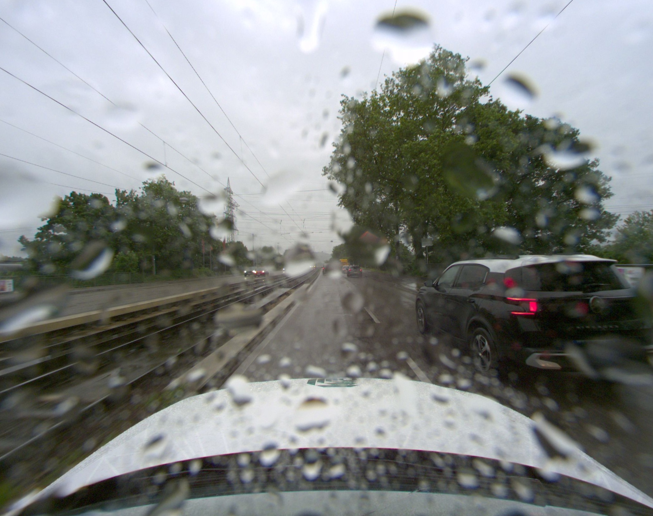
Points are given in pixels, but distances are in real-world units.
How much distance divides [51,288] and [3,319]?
2406cm

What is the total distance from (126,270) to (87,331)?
28709mm

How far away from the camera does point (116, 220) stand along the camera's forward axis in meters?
36.0

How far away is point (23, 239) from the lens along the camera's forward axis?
1330 inches

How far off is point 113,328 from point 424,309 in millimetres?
7799

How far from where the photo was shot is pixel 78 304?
1438cm

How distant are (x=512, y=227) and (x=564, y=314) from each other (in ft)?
98.7

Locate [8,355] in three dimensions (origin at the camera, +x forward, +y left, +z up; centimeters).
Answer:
(625, 652, -199)

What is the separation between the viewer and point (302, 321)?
27.3 ft

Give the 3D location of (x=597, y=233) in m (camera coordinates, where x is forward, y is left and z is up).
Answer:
(28.32, -25.38, 2.23)

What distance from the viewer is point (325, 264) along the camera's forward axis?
1757 inches

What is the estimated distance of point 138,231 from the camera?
37.6m

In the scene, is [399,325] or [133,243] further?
[133,243]

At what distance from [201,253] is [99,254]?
94.3ft

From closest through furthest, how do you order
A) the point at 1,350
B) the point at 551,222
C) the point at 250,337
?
the point at 250,337, the point at 1,350, the point at 551,222

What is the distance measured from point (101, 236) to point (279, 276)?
75.8 ft

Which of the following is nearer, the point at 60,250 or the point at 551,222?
the point at 551,222

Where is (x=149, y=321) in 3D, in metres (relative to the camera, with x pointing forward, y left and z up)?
(9.52, 5.53, -1.98)

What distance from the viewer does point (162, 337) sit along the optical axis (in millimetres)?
7221

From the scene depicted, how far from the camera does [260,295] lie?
1709 centimetres

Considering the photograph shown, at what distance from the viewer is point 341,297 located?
45.6 ft

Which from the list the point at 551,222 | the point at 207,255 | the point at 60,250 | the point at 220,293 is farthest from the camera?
the point at 207,255

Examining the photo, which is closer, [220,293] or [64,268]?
[220,293]
